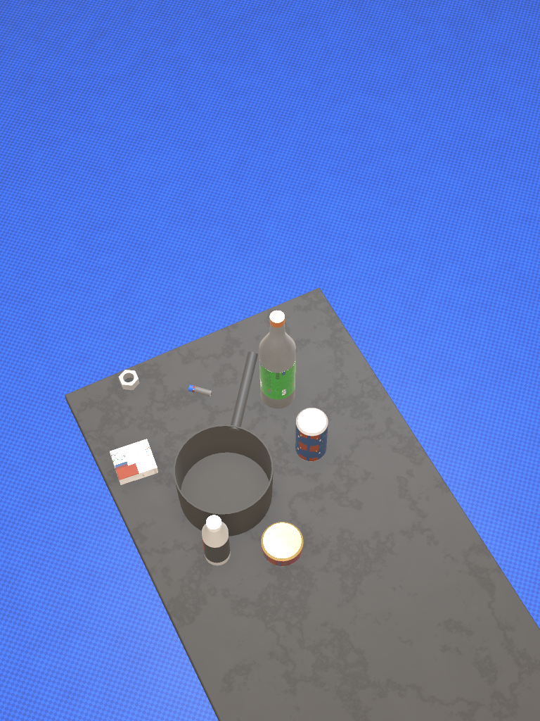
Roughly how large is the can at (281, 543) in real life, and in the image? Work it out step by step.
Actual span ≈ 8.8 cm
Edges: (281, 522), (281, 565)
Apparent span = 565 - 522 = 43 px
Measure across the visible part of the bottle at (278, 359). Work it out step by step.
Actual span ≈ 7.4 cm
Edges: (259, 359), (295, 359)
Apparent span = 295 - 259 = 36 px
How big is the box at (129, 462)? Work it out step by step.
Actual span ≈ 8.0 cm
Edges: (115, 468), (152, 455)
Apparent span = sqrt((152 - 115)^2 + (468 - 455)^2) = 39 px
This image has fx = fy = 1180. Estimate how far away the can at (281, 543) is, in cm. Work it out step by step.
Distance = focal length * actual span / apparent span = 1180 * 8.8 / 43 = 241.5 cm
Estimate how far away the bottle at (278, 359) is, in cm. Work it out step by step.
Distance = focal length * actual span / apparent span = 1180 * 7.4 / 36 = 242.6 cm
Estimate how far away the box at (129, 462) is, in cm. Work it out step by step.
Distance = focal length * actual span / apparent span = 1180 * 8.0 / 39 = 242.1 cm
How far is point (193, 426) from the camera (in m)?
2.546
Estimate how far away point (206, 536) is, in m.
2.283
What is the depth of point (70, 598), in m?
3.102
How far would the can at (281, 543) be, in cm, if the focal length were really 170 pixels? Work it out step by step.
Distance = focal length * actual span / apparent span = 170 * 8.8 / 43 = 34.8 cm
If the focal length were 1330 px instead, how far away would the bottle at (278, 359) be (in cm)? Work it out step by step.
Distance = focal length * actual span / apparent span = 1330 * 7.4 / 36 = 273.4 cm
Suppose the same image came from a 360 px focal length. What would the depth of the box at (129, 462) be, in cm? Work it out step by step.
Distance = focal length * actual span / apparent span = 360 * 8.0 / 39 = 73.8 cm
